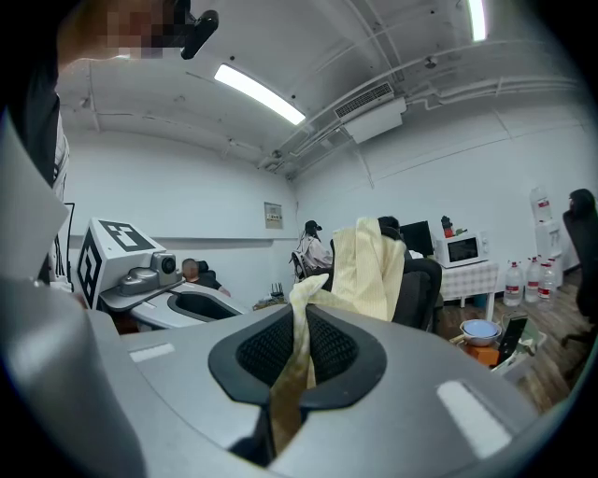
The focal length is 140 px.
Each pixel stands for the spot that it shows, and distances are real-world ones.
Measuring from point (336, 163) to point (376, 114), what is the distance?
4.047 feet

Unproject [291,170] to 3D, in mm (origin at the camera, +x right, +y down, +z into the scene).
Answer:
(-226, -1619, 3285)

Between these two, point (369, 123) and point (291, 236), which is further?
point (291, 236)

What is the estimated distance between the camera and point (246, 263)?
7.905ft

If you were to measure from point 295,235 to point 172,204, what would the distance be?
2.47m

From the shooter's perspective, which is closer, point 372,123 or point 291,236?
point 372,123

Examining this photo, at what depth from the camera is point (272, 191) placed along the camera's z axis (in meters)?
3.03

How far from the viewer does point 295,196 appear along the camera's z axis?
348.8cm

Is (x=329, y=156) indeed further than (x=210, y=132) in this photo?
Yes

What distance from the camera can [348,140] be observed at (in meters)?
2.40

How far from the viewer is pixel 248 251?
247.3 centimetres

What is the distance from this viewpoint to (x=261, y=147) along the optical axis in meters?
2.55

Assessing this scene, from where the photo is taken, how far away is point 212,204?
2.07 m

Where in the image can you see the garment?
(368, 265)

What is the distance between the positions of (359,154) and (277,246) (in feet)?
8.00

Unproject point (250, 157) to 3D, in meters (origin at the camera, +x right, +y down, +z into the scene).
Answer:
(-1.041, -1.636, 2.621)

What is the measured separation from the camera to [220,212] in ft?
7.09

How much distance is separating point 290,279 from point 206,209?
213.0 cm
